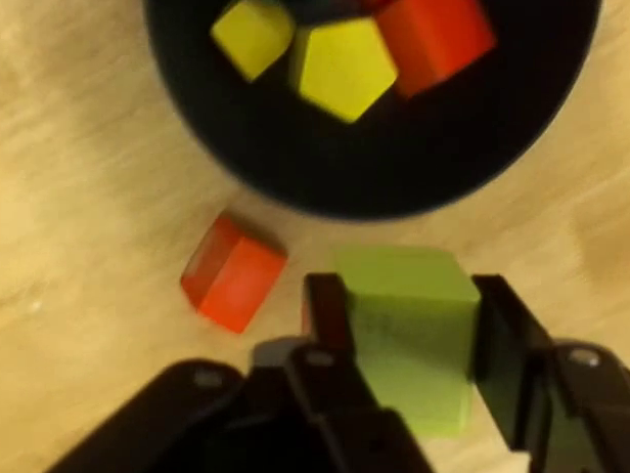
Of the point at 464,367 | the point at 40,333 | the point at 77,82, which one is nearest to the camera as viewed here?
the point at 464,367

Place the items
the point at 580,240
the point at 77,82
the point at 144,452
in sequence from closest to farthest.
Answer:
the point at 144,452
the point at 77,82
the point at 580,240

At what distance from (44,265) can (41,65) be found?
3.59 inches

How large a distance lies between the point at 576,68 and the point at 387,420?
0.231 meters

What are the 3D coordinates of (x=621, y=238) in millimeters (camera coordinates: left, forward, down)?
(-157, 393, 1)

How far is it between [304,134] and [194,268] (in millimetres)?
80

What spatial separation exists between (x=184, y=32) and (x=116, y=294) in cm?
13.2

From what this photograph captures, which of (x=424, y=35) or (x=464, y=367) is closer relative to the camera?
(x=464, y=367)

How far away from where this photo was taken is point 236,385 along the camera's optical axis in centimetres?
11.7

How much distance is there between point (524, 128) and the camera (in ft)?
0.999

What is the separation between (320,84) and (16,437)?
230mm

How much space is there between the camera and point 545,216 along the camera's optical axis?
1.256 ft

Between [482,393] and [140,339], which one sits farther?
[140,339]

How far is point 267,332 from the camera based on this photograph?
0.374m

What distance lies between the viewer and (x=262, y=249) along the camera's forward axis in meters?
0.330

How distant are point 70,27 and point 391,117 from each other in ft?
0.480

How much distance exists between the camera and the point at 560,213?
384 millimetres

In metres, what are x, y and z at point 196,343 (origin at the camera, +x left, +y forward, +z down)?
(0.059, 0.369, 0.053)

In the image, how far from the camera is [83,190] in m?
0.340

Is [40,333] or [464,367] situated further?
[40,333]

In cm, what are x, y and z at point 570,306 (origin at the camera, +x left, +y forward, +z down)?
(-13.4, 39.9, 3.7)

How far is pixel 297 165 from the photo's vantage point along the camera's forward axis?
315 millimetres

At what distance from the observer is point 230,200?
1.159 feet
